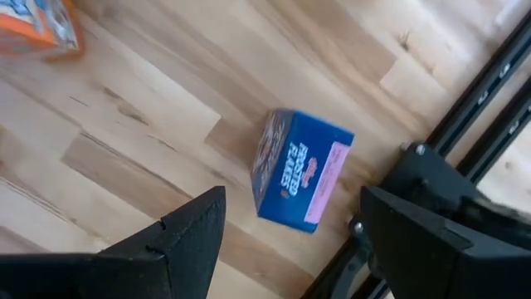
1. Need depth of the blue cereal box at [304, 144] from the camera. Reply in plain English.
From the viewpoint of this photo, the blue cereal box is 0.171 meters away.
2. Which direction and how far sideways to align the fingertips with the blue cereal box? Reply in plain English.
Relative to the jaws, the side-to-side position of the blue cereal box is 0.010 meters right.
